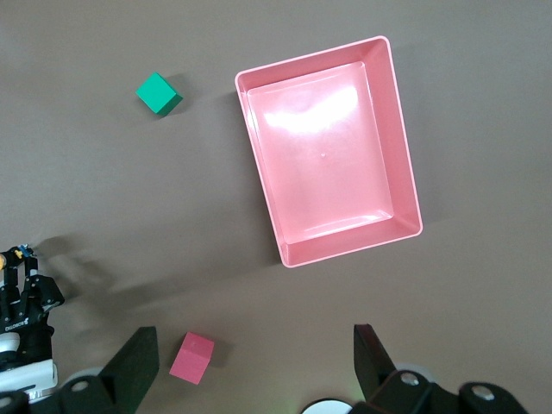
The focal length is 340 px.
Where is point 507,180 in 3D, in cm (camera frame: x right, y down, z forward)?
(44.5, -5.4, 64.1)

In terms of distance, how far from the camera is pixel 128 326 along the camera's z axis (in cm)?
67.5

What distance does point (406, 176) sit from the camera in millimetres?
556

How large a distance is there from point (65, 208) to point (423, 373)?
0.807m

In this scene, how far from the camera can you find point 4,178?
0.612 metres

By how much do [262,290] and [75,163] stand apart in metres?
0.427

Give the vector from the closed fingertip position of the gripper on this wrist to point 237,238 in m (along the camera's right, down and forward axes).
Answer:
(-0.068, -0.001, 0.484)

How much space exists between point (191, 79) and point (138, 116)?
0.384 ft

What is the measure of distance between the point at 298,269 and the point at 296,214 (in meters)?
0.112

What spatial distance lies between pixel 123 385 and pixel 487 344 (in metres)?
0.808

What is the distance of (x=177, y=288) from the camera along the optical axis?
663 millimetres

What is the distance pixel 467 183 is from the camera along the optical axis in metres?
0.640

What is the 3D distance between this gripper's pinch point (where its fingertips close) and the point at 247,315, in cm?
54.1

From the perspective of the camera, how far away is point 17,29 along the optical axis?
1.863 ft

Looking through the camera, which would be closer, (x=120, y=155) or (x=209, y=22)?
(x=209, y=22)

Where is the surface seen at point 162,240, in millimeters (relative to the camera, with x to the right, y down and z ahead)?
(-223, 62, 644)

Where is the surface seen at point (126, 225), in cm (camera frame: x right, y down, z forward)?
(-29.0, 3.3, 63.6)

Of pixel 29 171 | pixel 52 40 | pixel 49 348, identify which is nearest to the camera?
pixel 49 348

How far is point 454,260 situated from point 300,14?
552 mm

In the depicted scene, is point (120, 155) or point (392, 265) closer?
point (120, 155)

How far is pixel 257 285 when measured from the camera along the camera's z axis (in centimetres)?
66.7

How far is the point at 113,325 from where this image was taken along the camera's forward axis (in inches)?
26.51

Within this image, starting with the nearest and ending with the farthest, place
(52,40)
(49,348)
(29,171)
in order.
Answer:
(49,348)
(52,40)
(29,171)

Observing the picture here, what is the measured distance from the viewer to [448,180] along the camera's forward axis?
638 mm

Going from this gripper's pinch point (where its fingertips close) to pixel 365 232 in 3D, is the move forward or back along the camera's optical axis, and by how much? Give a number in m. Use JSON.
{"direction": "forward", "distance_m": 0.450}

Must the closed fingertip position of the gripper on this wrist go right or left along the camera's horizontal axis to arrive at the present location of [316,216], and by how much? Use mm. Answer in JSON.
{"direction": "right", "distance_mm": 86}
